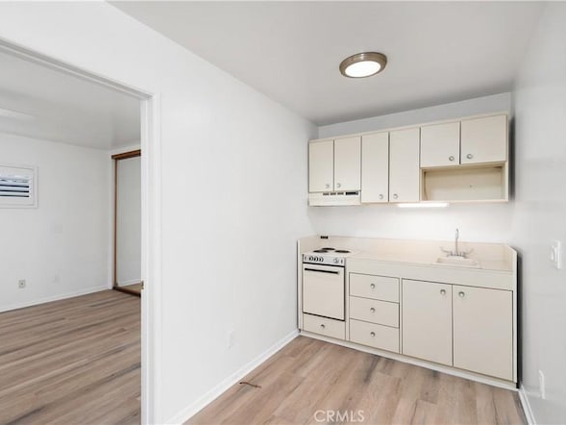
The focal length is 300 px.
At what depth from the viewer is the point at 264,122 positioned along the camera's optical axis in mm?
2808

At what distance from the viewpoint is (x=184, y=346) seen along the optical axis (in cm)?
198

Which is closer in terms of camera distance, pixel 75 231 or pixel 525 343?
pixel 525 343

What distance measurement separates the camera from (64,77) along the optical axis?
2.42 m

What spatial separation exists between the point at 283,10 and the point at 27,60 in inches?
49.9

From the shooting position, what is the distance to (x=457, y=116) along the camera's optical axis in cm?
302

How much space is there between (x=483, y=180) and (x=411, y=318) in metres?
1.50

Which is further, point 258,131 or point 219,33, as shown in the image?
point 258,131

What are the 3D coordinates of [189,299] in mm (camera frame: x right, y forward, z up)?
(-634, 2028, -591)

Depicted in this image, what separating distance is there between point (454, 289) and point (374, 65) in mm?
1894

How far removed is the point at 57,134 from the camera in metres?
4.15

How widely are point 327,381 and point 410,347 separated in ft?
2.75

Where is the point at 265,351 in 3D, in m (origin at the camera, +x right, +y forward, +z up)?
(-0.16, 2.79, -1.29)

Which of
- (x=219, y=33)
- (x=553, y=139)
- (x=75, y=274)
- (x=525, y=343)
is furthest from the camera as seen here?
(x=75, y=274)

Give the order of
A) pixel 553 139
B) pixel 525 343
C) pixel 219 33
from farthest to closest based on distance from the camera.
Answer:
pixel 525 343
pixel 219 33
pixel 553 139

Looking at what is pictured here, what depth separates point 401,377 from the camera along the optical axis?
248cm

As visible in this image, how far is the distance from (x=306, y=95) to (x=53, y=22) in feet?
6.48

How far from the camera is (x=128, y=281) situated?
543 cm

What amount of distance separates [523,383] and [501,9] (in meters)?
2.49

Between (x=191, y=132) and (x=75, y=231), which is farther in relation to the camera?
(x=75, y=231)

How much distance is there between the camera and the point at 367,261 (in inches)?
114

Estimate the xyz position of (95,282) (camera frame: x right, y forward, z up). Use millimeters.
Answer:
(-3215, 5087, -1195)

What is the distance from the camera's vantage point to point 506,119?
2534 mm
